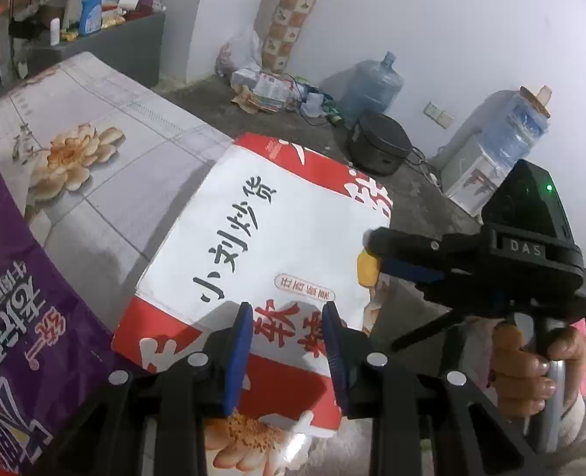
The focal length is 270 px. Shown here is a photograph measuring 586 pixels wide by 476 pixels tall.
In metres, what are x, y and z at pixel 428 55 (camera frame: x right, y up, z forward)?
(0.722, 0.974, 1.037)

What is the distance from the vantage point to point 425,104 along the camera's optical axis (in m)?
1.248

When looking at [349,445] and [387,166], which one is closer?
[349,445]

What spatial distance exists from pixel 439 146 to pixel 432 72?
0.466 m

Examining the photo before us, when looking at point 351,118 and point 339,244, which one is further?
point 351,118

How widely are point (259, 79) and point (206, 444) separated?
1.372m

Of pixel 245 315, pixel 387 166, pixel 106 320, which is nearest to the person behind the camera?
pixel 245 315

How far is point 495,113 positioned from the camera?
1.053 meters

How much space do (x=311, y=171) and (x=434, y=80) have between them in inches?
57.61

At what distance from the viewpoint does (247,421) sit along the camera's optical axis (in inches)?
4.74

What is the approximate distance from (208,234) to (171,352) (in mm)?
64

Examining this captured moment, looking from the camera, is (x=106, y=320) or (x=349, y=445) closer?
(x=106, y=320)

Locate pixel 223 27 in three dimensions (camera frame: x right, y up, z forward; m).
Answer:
(-0.354, 1.107, 1.040)

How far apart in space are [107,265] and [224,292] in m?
0.095

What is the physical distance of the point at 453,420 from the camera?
0.046m

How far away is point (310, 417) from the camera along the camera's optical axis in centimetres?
10.9

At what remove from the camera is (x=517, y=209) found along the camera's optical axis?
0.519 feet

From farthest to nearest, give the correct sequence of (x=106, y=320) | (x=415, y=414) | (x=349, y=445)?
1. (x=349, y=445)
2. (x=106, y=320)
3. (x=415, y=414)

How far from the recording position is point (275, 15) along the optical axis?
3.485 ft

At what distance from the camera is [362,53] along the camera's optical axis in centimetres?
118.8

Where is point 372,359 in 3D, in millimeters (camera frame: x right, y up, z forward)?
(25, -38, 74)

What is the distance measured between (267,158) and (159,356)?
0.453ft

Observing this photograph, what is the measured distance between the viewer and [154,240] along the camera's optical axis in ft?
0.551
